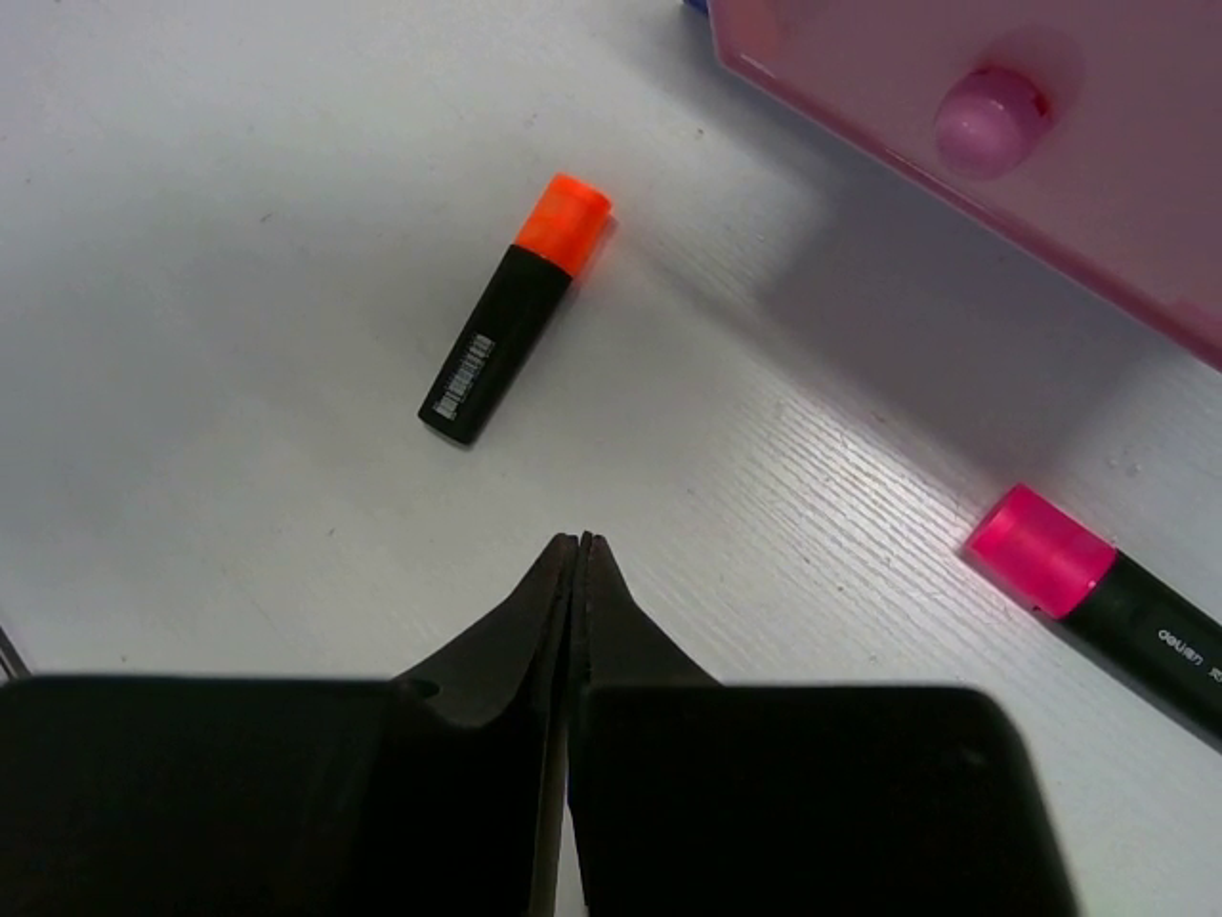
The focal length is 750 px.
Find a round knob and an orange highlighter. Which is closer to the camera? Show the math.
Round knob: pixel (990, 123), depth ≈ 13.2 cm
Orange highlighter: pixel (548, 253), depth ≈ 27.1 cm
Comparison: 13.2 < 27.1
Closer to the camera: round knob
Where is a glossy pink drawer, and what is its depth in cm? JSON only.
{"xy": [1114, 195], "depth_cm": 13.8}
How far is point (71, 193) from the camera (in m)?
0.354
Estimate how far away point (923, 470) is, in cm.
24.2
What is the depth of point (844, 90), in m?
0.169
